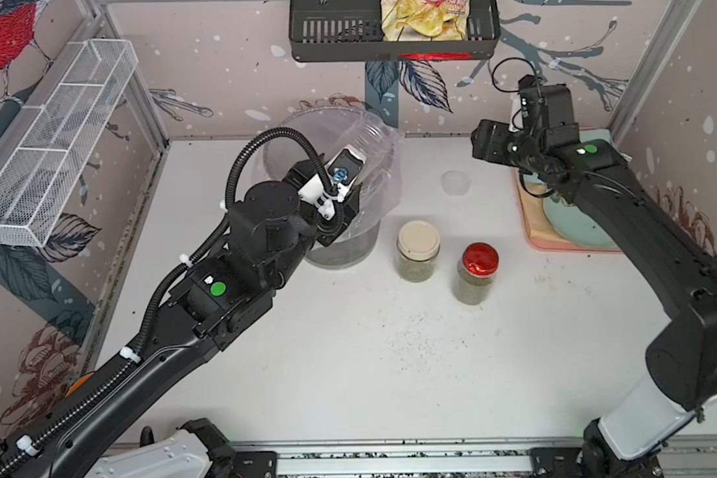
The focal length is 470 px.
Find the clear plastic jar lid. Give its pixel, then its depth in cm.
(454, 182), 115.4 cm
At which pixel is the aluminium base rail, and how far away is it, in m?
(314, 472), 0.762 m
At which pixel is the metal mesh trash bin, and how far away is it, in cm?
(357, 250), 96.6 cm
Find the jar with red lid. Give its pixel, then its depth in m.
(478, 259), 0.863 m
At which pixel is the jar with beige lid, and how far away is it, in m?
(417, 240), 0.910 m
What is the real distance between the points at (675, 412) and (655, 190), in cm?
73.6
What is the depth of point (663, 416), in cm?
53.5
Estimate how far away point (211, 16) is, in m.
1.035
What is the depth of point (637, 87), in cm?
114.5
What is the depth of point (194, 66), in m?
1.121
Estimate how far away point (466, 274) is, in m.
0.859
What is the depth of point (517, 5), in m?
1.024
